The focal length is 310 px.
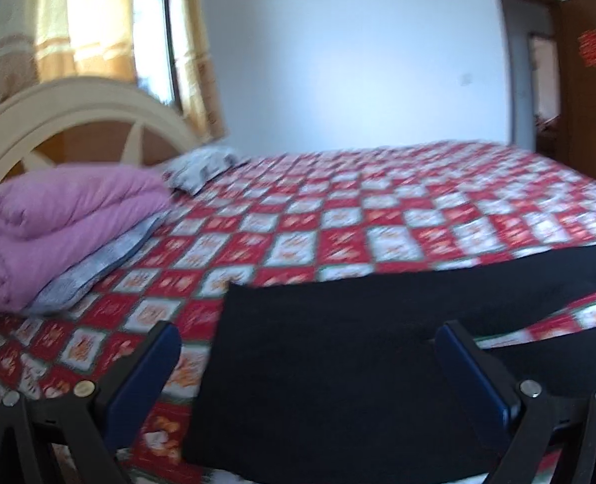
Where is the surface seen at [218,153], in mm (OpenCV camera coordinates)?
(-364, -399, 1319)

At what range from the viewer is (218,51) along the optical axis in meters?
2.094

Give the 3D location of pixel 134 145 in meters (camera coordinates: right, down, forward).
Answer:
(-0.723, -0.420, 1.158)

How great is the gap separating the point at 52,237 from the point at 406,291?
0.596m

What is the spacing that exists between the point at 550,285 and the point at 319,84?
7.375 feet

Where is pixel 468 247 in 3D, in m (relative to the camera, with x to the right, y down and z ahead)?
(0.316, 0.011, 0.503)

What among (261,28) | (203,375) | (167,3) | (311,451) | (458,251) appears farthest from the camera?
(261,28)

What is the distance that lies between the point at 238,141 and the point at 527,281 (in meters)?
2.395

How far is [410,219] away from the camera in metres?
0.646

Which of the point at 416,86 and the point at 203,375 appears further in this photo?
the point at 416,86

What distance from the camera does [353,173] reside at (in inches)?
41.49

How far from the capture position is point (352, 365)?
285mm

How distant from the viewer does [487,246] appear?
496mm

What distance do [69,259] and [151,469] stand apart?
1.370 ft

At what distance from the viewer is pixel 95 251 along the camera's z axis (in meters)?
0.531

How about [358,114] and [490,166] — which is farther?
[358,114]

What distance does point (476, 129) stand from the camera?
2.143 metres

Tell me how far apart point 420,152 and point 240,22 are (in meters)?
1.804

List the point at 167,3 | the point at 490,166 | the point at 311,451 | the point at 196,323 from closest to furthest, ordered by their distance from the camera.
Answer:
the point at 311,451 → the point at 196,323 → the point at 490,166 → the point at 167,3

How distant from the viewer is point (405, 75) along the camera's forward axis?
6.727 feet

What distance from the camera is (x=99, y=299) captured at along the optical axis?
0.463 metres

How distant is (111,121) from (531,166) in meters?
1.688

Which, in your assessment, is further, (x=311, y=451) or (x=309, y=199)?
(x=309, y=199)
